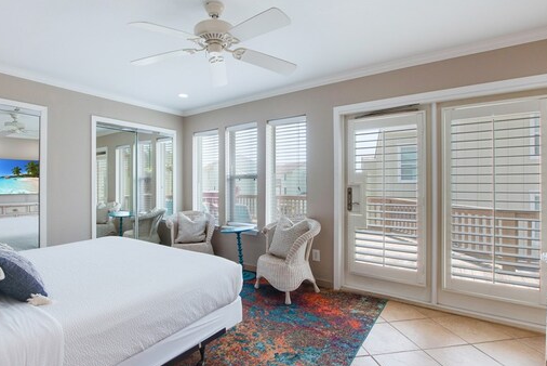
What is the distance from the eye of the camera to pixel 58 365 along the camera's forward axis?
1169 mm

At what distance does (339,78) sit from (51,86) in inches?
131

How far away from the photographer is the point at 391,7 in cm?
212

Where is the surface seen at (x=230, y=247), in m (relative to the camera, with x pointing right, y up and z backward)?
(-0.66, -0.96, -4.44)

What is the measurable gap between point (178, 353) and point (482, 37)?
11.0 feet

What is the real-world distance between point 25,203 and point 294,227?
298cm

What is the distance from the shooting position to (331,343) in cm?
239

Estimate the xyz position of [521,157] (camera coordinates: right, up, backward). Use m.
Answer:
(2.09, 0.22, -2.67)

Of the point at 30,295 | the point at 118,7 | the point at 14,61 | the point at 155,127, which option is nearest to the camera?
the point at 30,295

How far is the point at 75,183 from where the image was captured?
343 cm

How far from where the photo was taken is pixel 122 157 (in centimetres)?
410

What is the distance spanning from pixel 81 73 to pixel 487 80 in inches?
158

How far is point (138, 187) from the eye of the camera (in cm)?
434

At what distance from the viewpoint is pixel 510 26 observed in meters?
2.46

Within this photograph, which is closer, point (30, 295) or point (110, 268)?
point (30, 295)

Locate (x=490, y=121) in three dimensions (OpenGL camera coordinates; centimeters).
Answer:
(191, 55, -277)

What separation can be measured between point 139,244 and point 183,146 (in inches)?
97.5

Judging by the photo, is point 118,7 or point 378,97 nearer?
point 118,7

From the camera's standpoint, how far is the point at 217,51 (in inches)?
79.7

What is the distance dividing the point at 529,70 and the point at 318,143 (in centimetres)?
193

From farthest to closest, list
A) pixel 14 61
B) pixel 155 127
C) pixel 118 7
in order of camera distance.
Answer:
pixel 155 127 > pixel 14 61 > pixel 118 7

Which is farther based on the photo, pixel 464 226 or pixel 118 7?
pixel 464 226

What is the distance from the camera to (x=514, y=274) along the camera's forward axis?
8.88ft
